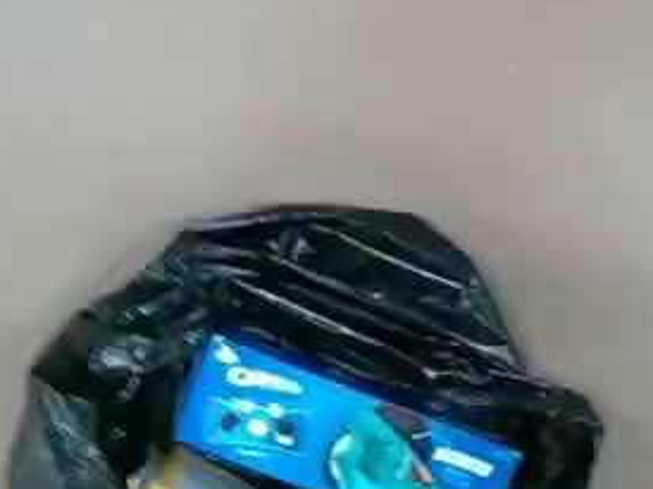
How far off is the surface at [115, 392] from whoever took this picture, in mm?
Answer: Estimated at 491 millimeters.
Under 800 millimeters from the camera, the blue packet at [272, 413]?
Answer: Yep
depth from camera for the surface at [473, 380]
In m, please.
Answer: Roughly 0.496 meters from the viewpoint.
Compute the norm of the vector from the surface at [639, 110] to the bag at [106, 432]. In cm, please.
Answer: About 34.7 centimeters, straight-line.
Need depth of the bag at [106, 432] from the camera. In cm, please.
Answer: 49.2 centimeters, roughly.
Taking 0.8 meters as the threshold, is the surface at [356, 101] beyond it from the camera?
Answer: Nope
